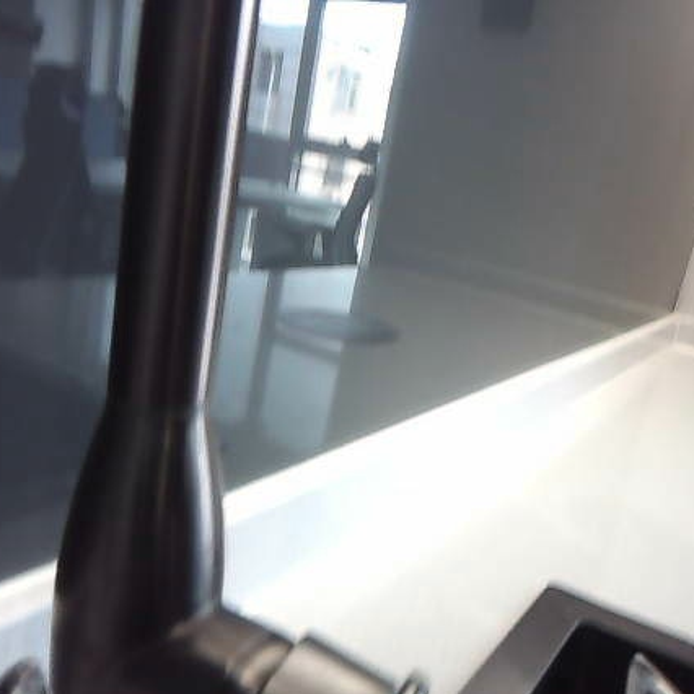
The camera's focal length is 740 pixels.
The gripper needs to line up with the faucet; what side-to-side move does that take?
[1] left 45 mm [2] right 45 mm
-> 1
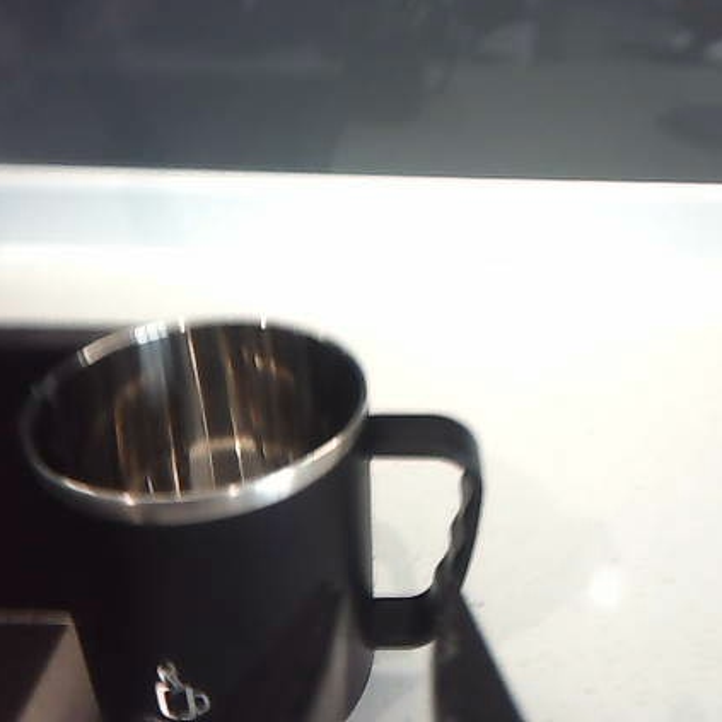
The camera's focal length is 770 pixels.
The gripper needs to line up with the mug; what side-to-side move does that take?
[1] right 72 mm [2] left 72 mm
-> 2
